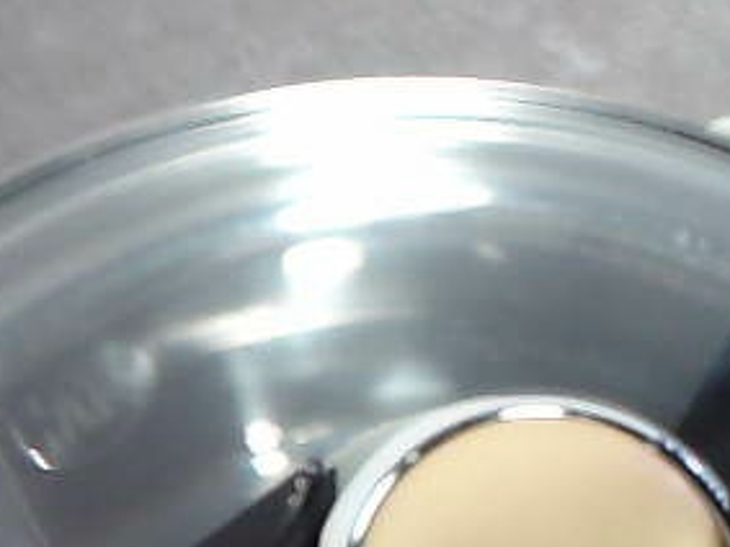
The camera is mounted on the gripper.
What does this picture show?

A close view of a shiny, curved, see-through object like a glass lid, with a tan round piece ringed in shiny metal, on a grey surface.

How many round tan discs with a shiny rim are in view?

Just one

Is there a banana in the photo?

No, there is no banana in the photo.

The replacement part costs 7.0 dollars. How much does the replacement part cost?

It costs 7.0 dollars.

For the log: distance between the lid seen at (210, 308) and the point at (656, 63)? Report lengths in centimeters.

27.8 cm.

